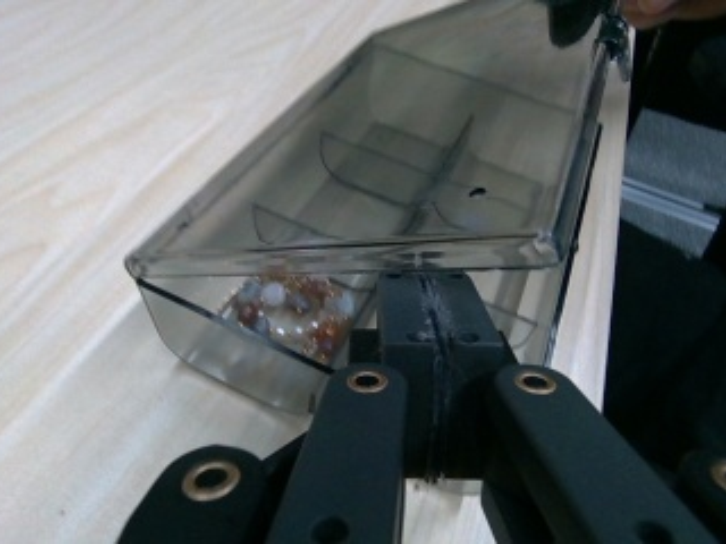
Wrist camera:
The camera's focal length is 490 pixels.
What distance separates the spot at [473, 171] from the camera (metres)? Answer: It's 0.271 metres away.
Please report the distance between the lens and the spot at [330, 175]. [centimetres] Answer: Maybe 25.6 centimetres.
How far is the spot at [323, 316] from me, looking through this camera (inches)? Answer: That's 7.7 inches.
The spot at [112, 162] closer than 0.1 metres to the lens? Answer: no
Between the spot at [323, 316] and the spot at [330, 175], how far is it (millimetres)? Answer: roughly 91 millimetres
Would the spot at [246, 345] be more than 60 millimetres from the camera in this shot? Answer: yes
